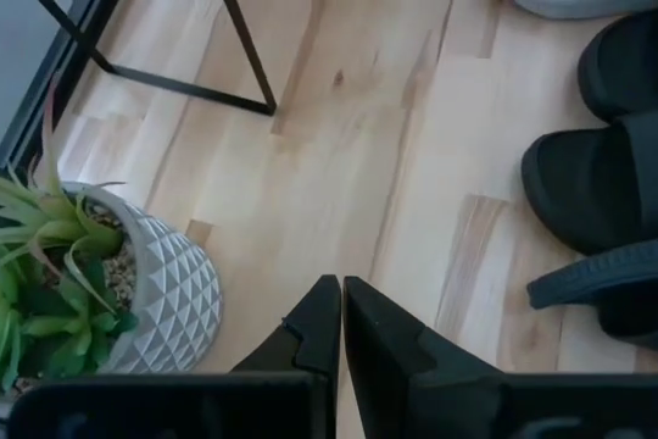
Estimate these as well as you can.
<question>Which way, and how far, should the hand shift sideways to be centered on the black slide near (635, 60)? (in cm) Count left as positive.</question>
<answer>-23.7</answer>
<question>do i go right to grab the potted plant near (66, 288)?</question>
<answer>no</answer>
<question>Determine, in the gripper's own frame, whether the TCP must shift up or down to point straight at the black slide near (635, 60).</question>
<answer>up</answer>
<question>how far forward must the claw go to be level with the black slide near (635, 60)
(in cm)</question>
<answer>22.2</answer>
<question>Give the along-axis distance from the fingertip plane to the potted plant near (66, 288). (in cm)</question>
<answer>6.8</answer>
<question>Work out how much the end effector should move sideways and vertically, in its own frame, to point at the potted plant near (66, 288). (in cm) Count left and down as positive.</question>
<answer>(12.3, 3.7)</answer>
